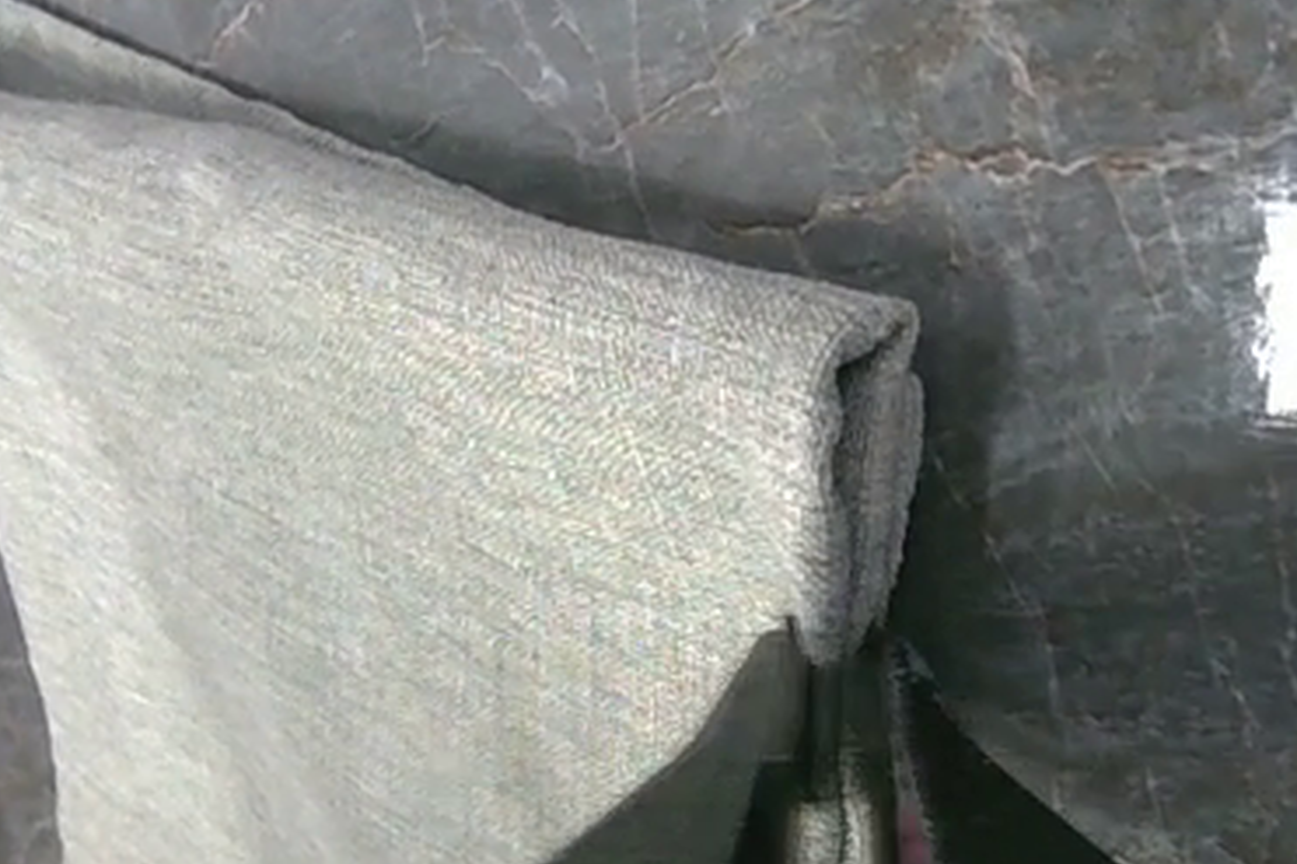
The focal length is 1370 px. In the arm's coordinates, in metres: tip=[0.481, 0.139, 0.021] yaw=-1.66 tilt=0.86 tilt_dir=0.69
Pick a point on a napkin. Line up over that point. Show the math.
Napkin: at (375, 512)
Spot straight below the gripper: (835, 666)
Error right in the picture ≈ -0.088 m
Error up in the picture ≈ 0.000 m
Picture right, in the arm's axes = (cos(yaw), sin(yaw)) = (cos(-1.66), sin(-1.66)) = (-0.089, -0.996)
Picture up, in the arm's axes = (-sin(yaw), cos(yaw)) = (0.996, -0.089)
Move = error right * picture right + error up * picture up = -0.088 * (-0.089, -0.996) + 0.000 * (0.996, -0.089) = (0.008, 0.088) m
Target = tip + move = (0.481, 0.139) + (0.008, 0.088) = (0.489, 0.227) m
Distance to move = sqrt(0.008^2 + 0.088^2) = 0.088 m
Lined up before moving (within 0.02 m)? 0.088 >= 0.02, so no
